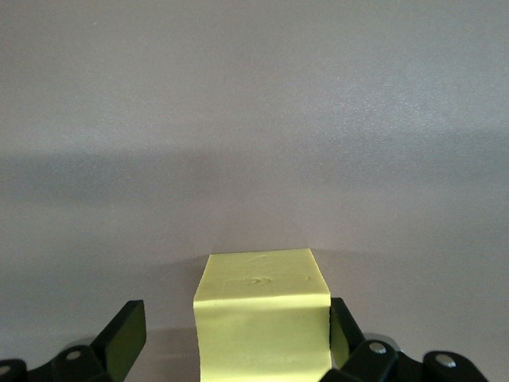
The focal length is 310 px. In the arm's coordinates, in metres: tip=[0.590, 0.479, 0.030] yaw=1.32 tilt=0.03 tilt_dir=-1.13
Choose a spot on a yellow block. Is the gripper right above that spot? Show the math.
Yellow block: at (262, 302)
Spot straight below the gripper: (236, 304)
Gap right in the image ≈ 0.014 m
Gap up in the image ≈ 0.016 m
Image right, in the arm's axes = (cos(yaw), sin(yaw)) = (cos(1.32), sin(1.32)) = (0.248, 0.969)
Image up, in the arm's axes = (-sin(yaw), cos(yaw)) = (-0.969, 0.248)
Move = gap right × image right + gap up × image up = 0.014 × (0.248, 0.969) + 0.016 × (-0.969, 0.248) = (-0.012, 0.018) m
Target = tip + move = (0.590, 0.479) + (-0.012, 0.018) = (0.578, 0.497) m
Distance to move = √((-0.012)² + 0.018²) = 0.022 m
Lined up (within 0.02 m)? 0.022 ≥ 0.02, so no
